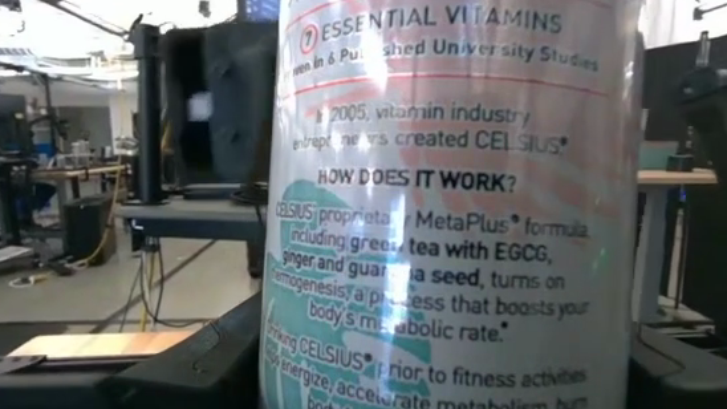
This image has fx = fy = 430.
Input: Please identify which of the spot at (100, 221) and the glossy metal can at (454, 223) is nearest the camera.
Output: The nearer one is the glossy metal can at (454, 223).
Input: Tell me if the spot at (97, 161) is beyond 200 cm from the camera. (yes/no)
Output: Yes
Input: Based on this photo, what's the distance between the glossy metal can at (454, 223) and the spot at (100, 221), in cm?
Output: ~446.8 cm
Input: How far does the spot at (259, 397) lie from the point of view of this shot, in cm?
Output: 6.2 cm.
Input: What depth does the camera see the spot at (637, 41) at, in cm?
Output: The depth is 5.3 cm.
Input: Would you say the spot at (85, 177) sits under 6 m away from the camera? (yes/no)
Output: Yes
